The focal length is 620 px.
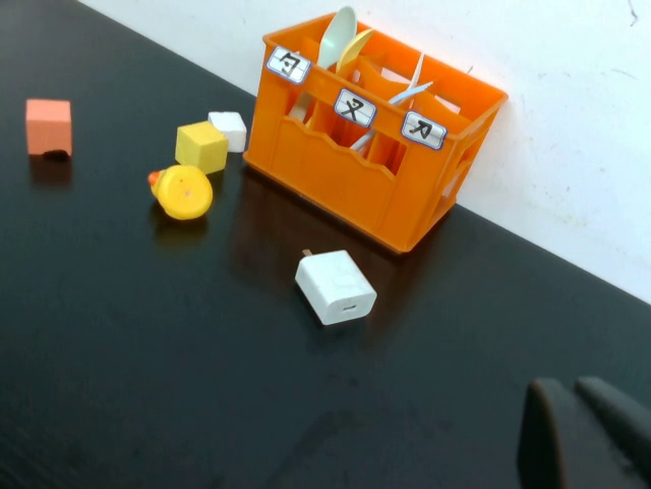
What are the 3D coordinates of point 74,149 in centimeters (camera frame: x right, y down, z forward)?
(-22.4, -9.8, 56.0)

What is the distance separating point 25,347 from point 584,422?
1.256 ft

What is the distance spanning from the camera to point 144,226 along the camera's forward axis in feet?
1.668

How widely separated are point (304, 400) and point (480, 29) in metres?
0.373

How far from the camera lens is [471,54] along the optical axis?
0.584 m

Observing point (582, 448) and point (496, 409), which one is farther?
point (496, 409)

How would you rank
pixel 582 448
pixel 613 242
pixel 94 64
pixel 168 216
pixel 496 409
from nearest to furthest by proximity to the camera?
pixel 582 448 < pixel 496 409 < pixel 168 216 < pixel 613 242 < pixel 94 64

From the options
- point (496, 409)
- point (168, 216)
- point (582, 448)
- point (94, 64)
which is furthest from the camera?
point (94, 64)

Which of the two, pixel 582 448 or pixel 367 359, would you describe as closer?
pixel 582 448

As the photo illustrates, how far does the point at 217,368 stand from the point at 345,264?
138 mm

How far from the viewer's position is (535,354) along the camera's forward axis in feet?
1.719

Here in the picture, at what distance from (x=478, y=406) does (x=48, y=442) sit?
29.5 centimetres

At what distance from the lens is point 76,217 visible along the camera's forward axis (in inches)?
19.41

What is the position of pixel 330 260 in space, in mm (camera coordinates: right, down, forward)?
(5, 2, 502)

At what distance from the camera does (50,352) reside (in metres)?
0.402

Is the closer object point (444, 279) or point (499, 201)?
point (444, 279)

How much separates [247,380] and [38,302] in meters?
0.154

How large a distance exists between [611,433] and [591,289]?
0.562 m

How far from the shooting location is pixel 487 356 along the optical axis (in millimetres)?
507

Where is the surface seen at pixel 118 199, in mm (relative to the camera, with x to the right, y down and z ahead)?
(-173, -50, 522)

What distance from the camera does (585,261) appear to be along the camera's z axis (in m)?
0.628

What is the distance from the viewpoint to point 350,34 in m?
0.569

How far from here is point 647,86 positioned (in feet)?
1.713
